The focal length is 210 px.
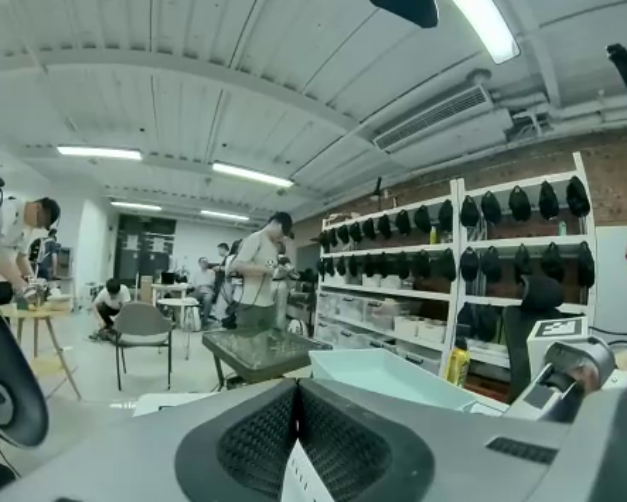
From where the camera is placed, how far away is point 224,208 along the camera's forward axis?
4.72 metres

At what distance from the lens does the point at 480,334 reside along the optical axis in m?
1.41

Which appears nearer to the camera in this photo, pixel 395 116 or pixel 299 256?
pixel 395 116

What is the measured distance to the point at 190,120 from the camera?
7.426 ft

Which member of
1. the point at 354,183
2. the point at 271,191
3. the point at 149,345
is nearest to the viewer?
the point at 149,345

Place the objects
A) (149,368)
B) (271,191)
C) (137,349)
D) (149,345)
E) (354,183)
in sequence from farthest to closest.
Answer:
(271,191) → (354,183) → (137,349) → (149,368) → (149,345)

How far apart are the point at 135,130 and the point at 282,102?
85.43 inches

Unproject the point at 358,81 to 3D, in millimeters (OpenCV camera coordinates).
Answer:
(461, -1651, 1812)

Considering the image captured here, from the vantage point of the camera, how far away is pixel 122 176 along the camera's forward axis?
3242 mm

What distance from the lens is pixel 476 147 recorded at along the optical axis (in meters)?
2.07

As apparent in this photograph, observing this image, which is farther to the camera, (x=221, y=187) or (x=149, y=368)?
(x=221, y=187)

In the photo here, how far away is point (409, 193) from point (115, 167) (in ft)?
16.35

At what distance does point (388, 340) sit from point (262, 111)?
9.746 ft

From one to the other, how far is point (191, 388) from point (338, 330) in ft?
6.27

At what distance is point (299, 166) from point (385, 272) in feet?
7.63

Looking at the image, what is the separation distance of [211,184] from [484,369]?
16.424 feet

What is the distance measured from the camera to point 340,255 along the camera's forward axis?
9.727 feet

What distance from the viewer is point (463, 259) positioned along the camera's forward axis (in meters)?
1.56

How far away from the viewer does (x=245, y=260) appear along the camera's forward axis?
5.717 ft

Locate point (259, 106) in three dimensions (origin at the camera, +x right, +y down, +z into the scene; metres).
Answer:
(-0.573, -1.653, 2.171)

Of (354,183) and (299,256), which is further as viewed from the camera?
(299,256)

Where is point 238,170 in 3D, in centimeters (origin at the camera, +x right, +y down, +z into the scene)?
(-105.2, -117.7, 289.1)

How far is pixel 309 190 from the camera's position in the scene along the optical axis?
4366mm
